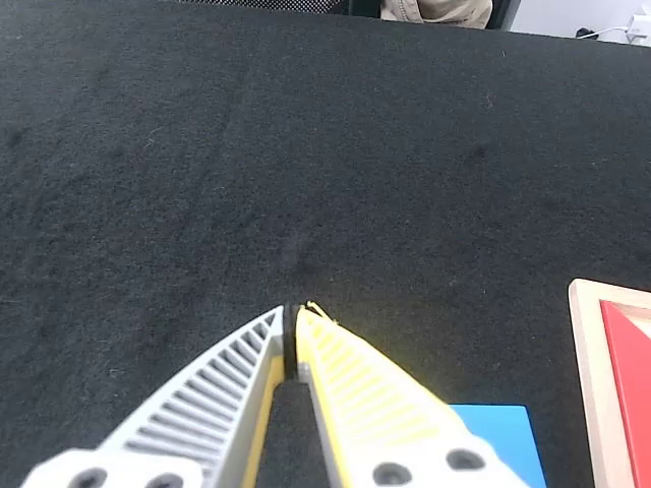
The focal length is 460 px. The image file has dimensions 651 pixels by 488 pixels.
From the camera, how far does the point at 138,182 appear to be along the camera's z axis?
0.830 ft

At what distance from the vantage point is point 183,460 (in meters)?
0.07

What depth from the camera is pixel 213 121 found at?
0.945 ft

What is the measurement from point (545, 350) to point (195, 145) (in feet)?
0.70

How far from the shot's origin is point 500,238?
242 millimetres

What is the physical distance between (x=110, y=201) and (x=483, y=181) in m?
0.21

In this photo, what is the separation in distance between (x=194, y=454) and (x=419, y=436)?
0.04 metres

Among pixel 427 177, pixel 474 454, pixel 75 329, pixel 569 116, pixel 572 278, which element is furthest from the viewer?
pixel 569 116

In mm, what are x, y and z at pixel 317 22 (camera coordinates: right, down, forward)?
(3, -171, 367)

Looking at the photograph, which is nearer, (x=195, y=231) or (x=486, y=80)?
(x=195, y=231)

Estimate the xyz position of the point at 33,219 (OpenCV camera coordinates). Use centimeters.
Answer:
(-14.1, -1.0, 23.4)

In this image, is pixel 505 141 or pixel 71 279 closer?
pixel 71 279

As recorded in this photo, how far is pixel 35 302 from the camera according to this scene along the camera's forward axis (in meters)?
0.20

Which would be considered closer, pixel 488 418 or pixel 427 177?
pixel 488 418

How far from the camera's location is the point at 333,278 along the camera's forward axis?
222mm

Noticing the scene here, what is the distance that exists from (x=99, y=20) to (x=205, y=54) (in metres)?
0.09

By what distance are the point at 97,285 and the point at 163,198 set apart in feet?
0.19

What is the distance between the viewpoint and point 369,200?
9.99 inches

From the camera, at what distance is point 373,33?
14.25 inches

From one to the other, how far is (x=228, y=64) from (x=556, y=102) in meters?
0.23

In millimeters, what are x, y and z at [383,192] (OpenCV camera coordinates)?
(39, -26, 258)

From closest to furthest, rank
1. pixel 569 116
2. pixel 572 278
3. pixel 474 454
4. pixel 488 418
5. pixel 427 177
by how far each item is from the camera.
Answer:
1. pixel 474 454
2. pixel 488 418
3. pixel 572 278
4. pixel 427 177
5. pixel 569 116

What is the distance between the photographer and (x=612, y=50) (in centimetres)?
36.5
